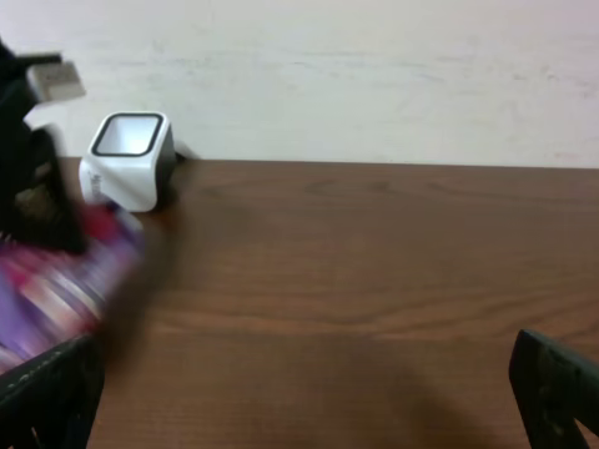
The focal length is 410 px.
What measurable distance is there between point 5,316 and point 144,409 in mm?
102

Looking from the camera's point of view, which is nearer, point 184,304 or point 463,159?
point 184,304

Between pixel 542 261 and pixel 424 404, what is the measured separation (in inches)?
8.70

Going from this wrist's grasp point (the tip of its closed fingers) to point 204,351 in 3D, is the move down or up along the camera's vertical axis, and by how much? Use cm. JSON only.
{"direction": "down", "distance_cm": 6.0}

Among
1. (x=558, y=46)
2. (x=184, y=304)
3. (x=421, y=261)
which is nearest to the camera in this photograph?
(x=184, y=304)

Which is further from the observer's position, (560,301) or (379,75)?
(379,75)

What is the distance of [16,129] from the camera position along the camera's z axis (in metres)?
0.200

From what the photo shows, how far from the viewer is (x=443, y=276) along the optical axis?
378mm

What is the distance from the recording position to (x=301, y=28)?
50.4cm

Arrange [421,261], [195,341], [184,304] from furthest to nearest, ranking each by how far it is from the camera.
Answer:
[421,261], [184,304], [195,341]

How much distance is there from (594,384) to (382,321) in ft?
0.869

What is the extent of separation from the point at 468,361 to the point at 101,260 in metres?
0.270

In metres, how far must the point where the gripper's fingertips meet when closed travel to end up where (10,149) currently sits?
0.190

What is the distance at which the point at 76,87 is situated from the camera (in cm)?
26.4

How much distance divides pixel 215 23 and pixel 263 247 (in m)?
0.298

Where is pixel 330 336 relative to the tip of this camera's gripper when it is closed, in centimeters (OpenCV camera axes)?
(2.4, 5.2, 22.0)

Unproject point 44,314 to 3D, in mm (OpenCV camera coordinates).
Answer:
(-157, 56, 248)

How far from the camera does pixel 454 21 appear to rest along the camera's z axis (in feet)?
1.624

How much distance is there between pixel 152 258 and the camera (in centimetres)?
40.2

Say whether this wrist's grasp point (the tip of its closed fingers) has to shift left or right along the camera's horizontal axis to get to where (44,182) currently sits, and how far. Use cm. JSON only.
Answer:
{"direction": "left", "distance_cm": 13.9}

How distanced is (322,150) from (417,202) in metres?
0.167

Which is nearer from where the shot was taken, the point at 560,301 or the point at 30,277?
the point at 30,277

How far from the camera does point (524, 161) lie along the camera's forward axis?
588 mm

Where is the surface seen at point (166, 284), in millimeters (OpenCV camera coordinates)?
(-120, 55, 368)

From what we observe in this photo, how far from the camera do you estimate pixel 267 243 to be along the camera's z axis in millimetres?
423

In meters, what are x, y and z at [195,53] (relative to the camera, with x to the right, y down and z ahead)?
(-0.135, -0.223, 0.524)

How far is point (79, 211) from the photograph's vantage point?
0.256m
